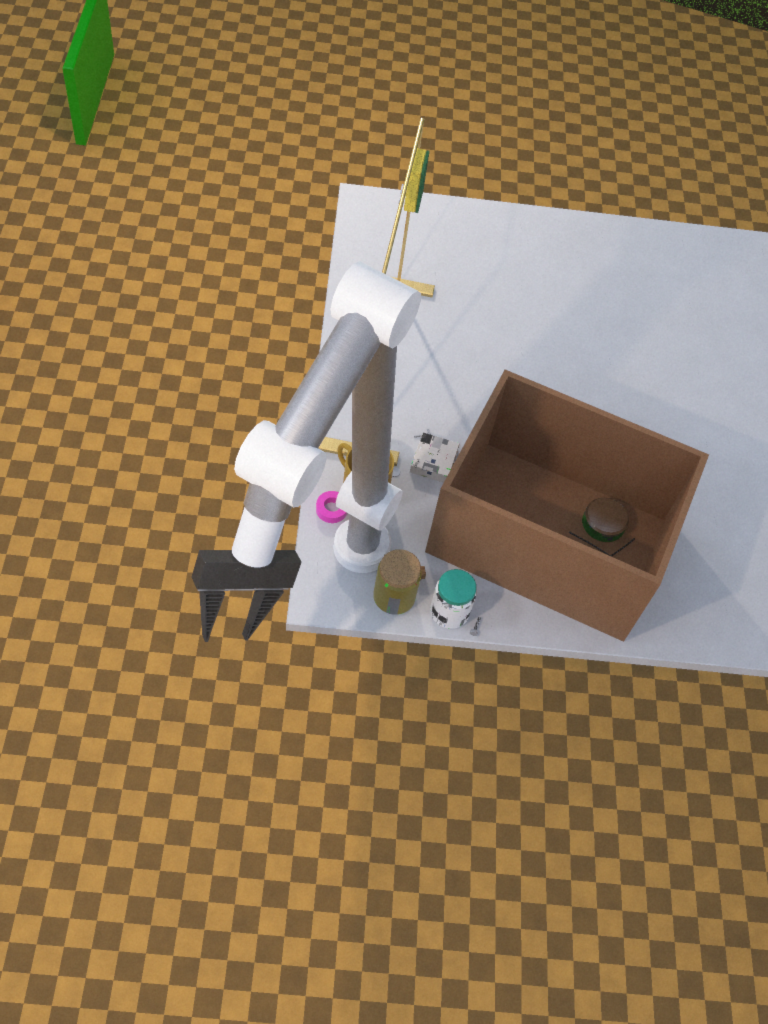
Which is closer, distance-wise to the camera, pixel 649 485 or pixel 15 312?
pixel 649 485

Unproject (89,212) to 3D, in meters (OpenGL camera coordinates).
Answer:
(-0.960, 0.976, -3.573)

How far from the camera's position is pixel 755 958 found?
2517mm

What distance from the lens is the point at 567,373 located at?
232.9 cm

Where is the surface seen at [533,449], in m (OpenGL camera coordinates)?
(0.294, 0.123, -2.157)

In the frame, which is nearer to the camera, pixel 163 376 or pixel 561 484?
pixel 561 484

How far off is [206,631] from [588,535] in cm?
87.7

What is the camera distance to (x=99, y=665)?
9.014ft

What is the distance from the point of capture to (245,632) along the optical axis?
1557 millimetres

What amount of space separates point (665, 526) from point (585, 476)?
0.19 meters

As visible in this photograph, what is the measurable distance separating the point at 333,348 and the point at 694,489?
0.84 m

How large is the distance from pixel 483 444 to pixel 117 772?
47.95 inches

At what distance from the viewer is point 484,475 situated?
216.6cm

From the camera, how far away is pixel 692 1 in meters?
4.47

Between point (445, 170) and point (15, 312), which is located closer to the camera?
point (15, 312)

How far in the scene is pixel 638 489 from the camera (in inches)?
83.12

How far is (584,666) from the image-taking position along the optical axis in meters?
2.87
